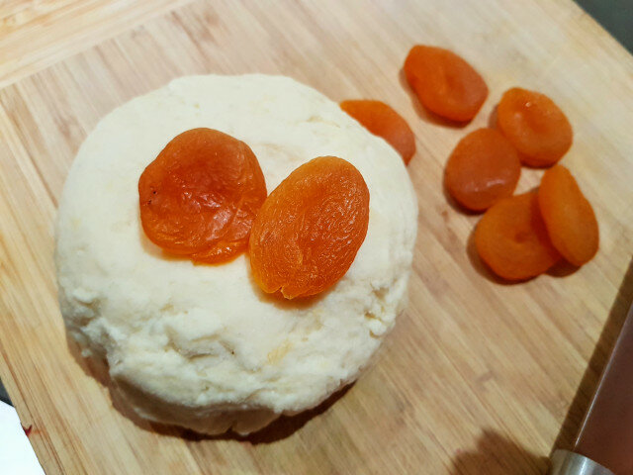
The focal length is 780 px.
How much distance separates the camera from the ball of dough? I'd say 0.225 m.
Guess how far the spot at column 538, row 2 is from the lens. Roughly 0.321 m from the viewpoint.
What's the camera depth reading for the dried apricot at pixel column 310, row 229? Estimated at 0.219 m.
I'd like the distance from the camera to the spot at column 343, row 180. 0.225 m.
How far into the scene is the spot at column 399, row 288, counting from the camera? Close to 0.253 m.
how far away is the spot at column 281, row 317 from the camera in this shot That's 0.229 m.
